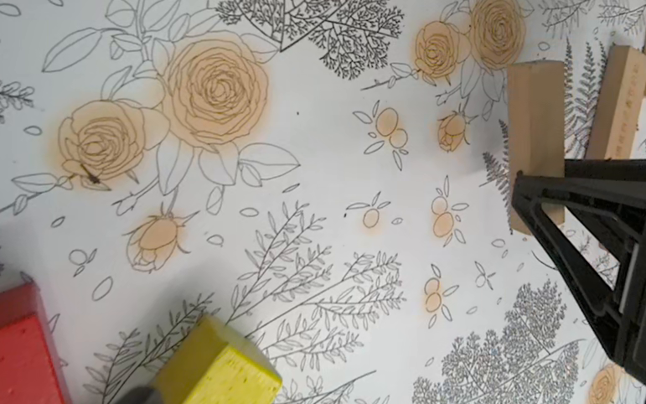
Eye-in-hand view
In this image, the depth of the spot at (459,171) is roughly 28.4 centimetres.
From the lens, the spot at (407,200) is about 27.5 centimetres away.
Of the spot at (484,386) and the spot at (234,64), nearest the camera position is the spot at (234,64).
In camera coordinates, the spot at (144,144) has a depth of 22.0 centimetres.
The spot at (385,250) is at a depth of 27.4 centimetres.
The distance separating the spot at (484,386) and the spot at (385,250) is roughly 10.5 centimetres.
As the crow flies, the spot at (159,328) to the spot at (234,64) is 9.7 centimetres.
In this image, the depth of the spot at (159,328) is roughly 23.8 centimetres.
